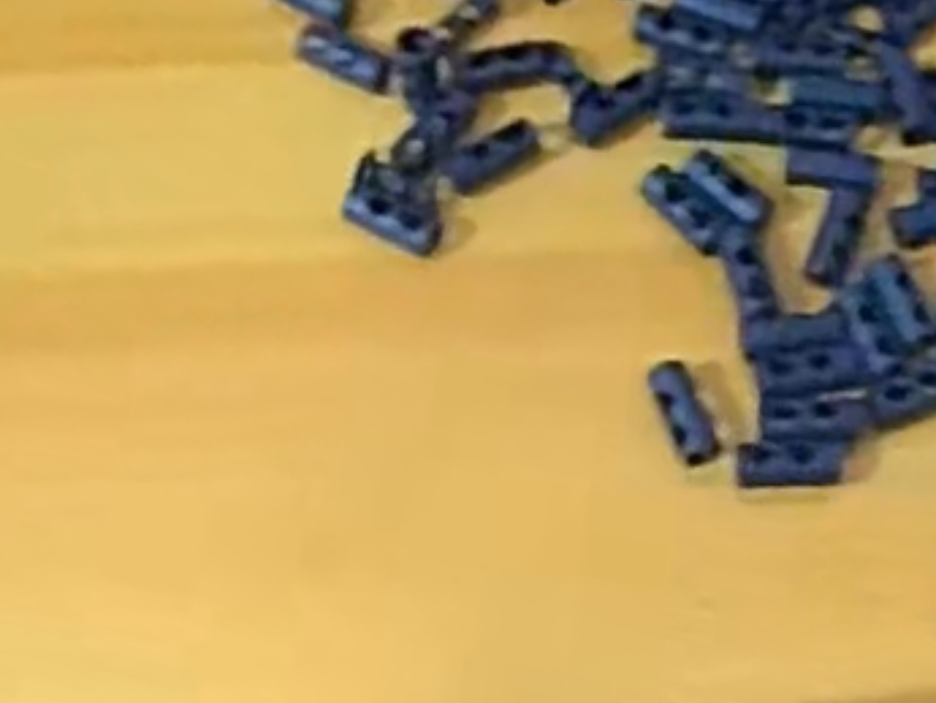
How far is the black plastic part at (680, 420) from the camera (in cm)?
31.1
